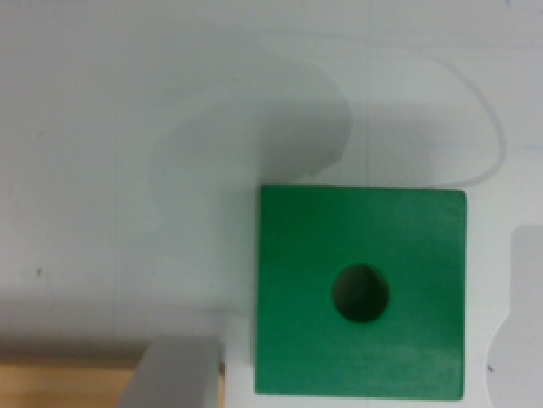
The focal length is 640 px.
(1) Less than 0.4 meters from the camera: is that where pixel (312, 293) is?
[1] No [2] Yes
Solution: 2
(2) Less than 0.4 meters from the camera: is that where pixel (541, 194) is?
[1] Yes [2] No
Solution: 1
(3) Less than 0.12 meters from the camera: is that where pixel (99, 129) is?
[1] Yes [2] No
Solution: 2
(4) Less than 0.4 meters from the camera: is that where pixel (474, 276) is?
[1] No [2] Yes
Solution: 2
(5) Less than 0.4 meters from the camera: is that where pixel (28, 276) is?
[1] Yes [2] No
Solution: 1
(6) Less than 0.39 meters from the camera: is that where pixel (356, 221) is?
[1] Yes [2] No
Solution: 1
